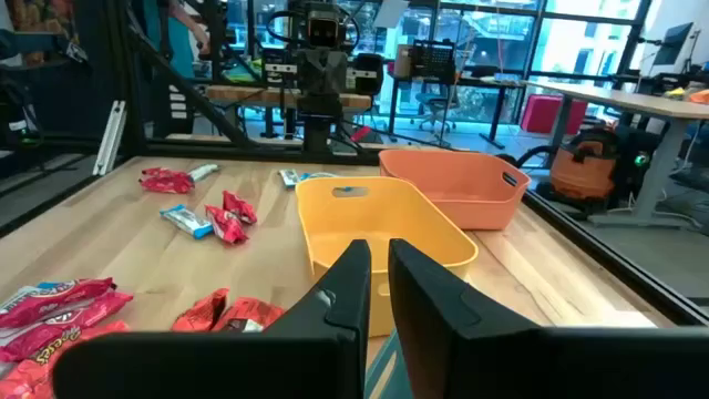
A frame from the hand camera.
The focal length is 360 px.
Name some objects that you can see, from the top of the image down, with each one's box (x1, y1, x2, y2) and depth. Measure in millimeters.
computer monitor: [654, 22, 692, 65]; 2987 mm
wooden desk: [527, 82, 709, 227]; 1736 mm
office chair: [415, 84, 460, 132]; 3243 mm
orange plastic bin: [379, 150, 530, 229]; 614 mm
wooden desk: [0, 157, 669, 330]; 433 mm
red candy wrapper: [138, 167, 194, 194]; 565 mm
yellow plastic bin: [296, 177, 477, 337]; 460 mm
red candy wrapper: [223, 191, 257, 225]; 494 mm
red candy wrapper: [205, 205, 248, 244]; 437 mm
red candy wrapper: [0, 278, 113, 328]; 279 mm
red candy wrapper: [171, 288, 228, 331]; 294 mm
red candy wrapper: [0, 291, 132, 362]; 249 mm
red candy wrapper: [213, 297, 285, 332]; 300 mm

